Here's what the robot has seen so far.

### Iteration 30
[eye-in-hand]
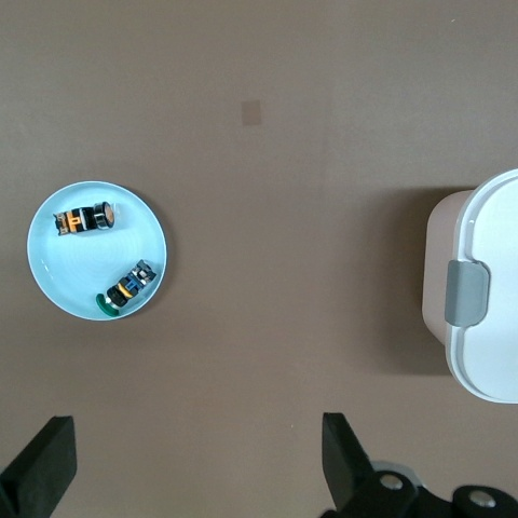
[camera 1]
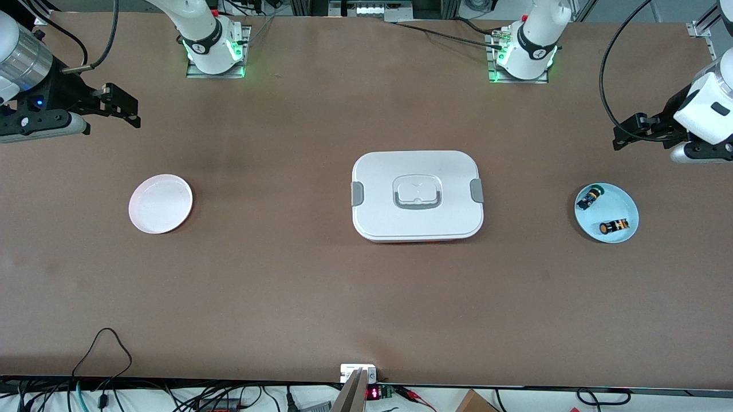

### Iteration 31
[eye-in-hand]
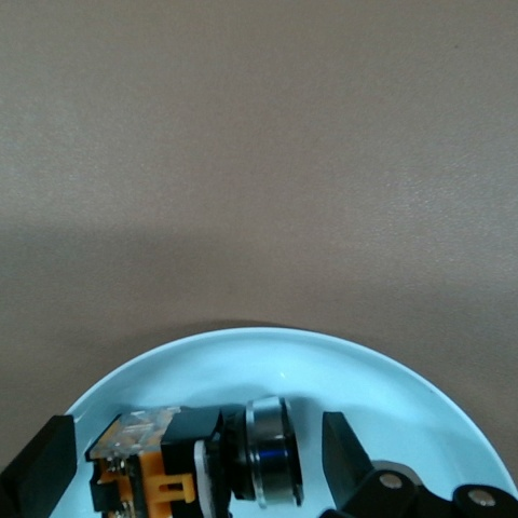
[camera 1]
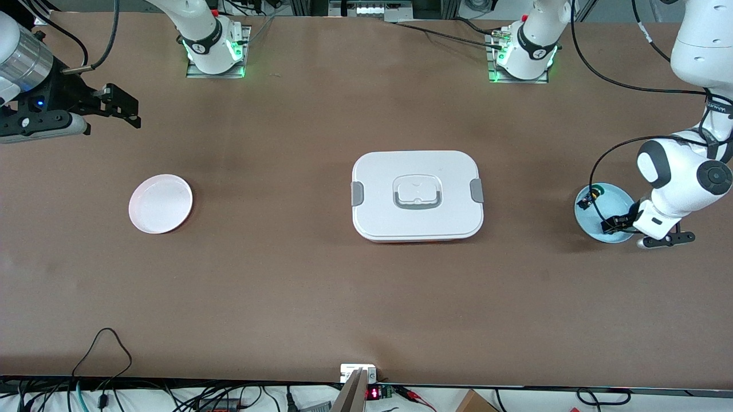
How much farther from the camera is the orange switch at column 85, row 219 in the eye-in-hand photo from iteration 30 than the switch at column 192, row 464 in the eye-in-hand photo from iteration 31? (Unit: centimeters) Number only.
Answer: 40.1
